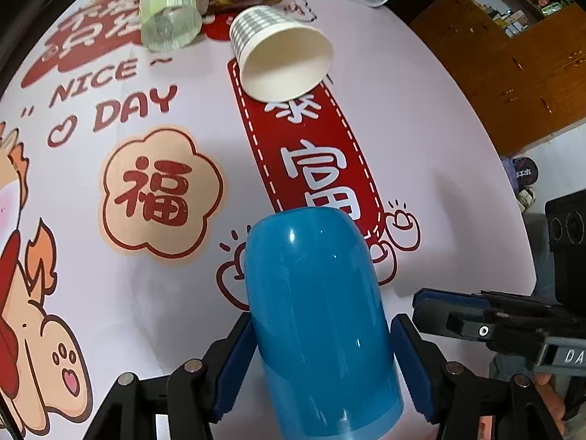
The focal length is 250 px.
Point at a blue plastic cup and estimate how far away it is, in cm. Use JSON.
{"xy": [312, 286], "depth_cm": 9.3}
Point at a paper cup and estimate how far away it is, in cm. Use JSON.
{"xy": [283, 57], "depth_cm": 14.3}
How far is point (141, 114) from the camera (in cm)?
12.2
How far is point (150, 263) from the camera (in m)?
0.11
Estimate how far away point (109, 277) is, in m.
0.10
